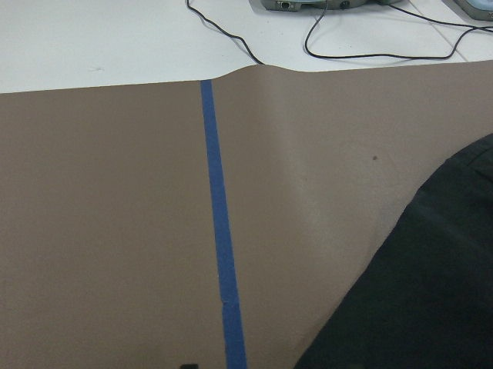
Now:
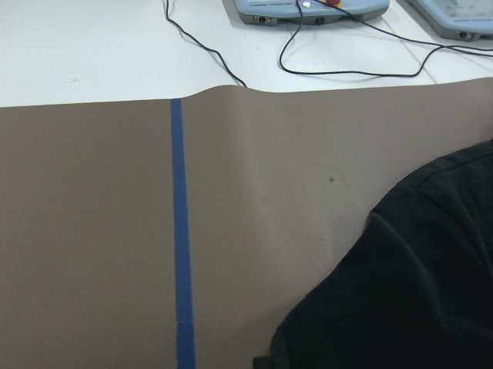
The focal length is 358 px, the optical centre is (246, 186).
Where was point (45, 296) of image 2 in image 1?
[84, 276]
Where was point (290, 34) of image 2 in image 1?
[314, 19]
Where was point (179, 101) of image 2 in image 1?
[210, 82]
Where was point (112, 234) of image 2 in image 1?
[150, 213]
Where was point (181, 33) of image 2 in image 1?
[203, 20]
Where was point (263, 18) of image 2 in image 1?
[286, 4]
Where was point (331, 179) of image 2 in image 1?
[375, 157]
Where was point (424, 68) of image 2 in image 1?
[456, 50]
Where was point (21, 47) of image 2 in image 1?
[45, 38]
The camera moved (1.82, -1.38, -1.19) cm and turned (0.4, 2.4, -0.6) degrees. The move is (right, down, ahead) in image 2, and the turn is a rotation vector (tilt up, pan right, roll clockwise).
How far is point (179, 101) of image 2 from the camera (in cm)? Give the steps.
In image 1: (210, 82)
Lens distortion: small
Corrected for the turn = (210, 82) rotated by (-0.4, -2.4, 0.6) degrees = (196, 84)
Shift in x = 196 - 179 = 17 px
Pixels from centre = 196 - 246 = -50 px
Depth = (focal length × move right - pixels from centre × move ahead) / shift = (358 × 1.82 - (-50) × (-1.19)) / 17 = (651.56 - 59.5) / 17 = 592.06 / 17 = 34.8 cm
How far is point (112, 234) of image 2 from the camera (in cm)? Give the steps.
In image 1: (150, 213)
Lens distortion: small
Corrected for the turn = (150, 213) rotated by (-0.4, -2.4, 0.6) degrees = (133, 215)
Shift in x = 133 - 112 = 21 px
Pixels from centre = 133 - 246 = -113 px
Depth = (focal length × move right - pixels from centre × move ahead) / shift = (358 × 1.82 - (-113) × (-1.19)) / 21 = (651.56 - 134.47) / 21 = 517.09 / 21 = 24.6 cm
